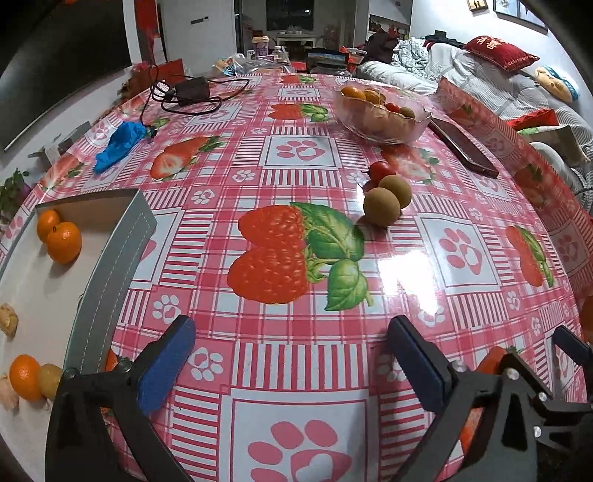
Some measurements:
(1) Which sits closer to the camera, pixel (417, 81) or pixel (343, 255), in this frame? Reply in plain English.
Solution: Pixel (343, 255), I think.
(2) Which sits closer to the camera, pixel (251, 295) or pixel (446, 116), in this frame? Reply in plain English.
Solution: Pixel (251, 295), I think.
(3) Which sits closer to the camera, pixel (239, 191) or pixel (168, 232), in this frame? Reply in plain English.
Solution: Pixel (168, 232), I think.
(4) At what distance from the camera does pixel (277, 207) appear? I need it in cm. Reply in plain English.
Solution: Roughly 16.0 centimetres from the viewpoint.
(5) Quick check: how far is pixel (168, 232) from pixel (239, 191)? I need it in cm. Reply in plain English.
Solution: Close to 6.2 centimetres.
